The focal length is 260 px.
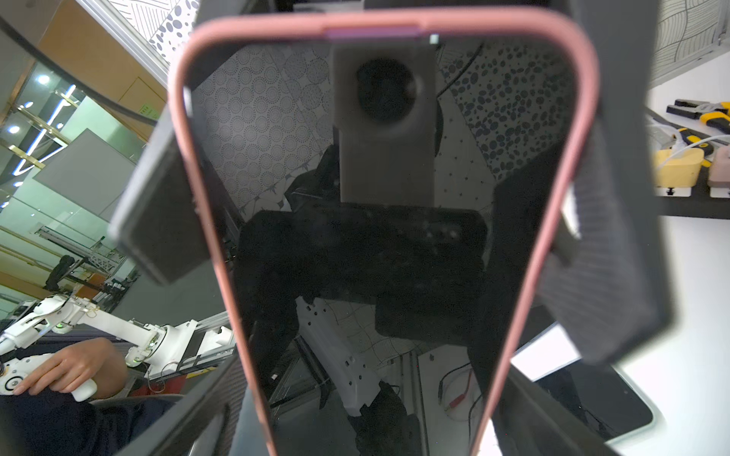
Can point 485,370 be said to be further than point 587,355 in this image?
Yes

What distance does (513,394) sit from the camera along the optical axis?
0.078m

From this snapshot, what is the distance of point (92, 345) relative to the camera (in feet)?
1.985

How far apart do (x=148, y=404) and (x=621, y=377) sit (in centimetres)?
115.1

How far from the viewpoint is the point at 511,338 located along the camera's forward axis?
0.063m

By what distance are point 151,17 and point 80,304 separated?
72.6 centimetres

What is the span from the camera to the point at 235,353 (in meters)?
0.093

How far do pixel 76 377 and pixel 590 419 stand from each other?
3.047 ft

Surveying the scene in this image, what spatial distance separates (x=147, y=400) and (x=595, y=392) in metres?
1.139

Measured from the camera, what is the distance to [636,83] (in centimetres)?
4.3

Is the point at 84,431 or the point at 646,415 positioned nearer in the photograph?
the point at 646,415

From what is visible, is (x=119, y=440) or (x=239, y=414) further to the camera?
(x=119, y=440)

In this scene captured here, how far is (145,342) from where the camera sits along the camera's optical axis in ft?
2.623

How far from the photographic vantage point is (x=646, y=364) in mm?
295

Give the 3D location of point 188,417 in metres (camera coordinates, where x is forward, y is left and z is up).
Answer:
(0.066, 0.045, -0.047)

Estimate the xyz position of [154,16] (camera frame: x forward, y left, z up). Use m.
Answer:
(0.515, 0.419, 0.389)

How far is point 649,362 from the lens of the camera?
11.60 inches
